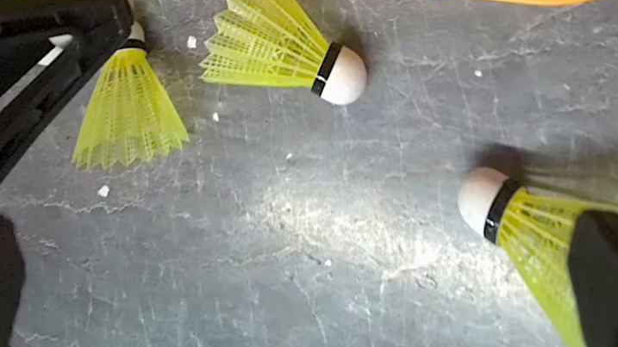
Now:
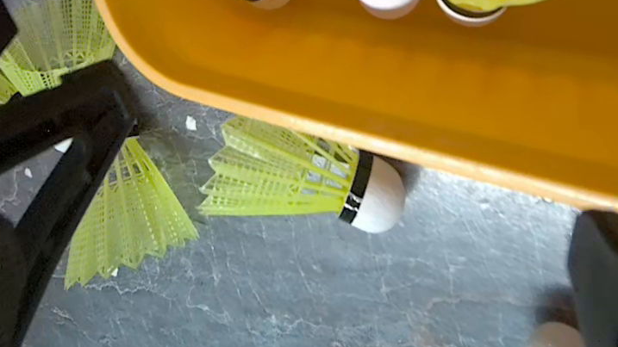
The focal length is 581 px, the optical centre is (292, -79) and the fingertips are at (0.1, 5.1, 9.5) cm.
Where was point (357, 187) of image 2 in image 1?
[325, 69]
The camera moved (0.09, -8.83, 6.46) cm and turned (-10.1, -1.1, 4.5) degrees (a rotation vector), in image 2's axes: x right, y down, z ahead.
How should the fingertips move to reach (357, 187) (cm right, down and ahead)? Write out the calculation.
Same point in image 1: (325, 69)
Lens distortion: small
With the camera's turn undone = (325, 69) rotated by (10.1, 1.1, -4.5) degrees = (342, -40)
Shift in y = -40 - 187 = -227 px
Pixels from centre = -40 - (-79) = 39 px
Depth = (focal length * move down - pixels from centre * move ahead) / shift = (581 * (-8.83) - 39 * 6.46) / (-227) = (-5130.23 - 251.94) / (-227) = -5382.17 / (-227) = 23.7 cm
Right of the camera ≈ 2.7 cm
Down from the camera ≈ 10.1 cm
From the fingertips = (right, down, depth) - fingertips = (2.7, 10.1, 23.7) - (0.1, 5.1, 9.5) = (2.6, 5.0, 14.2) cm
If I closed now, would that point be between the fingertips? no
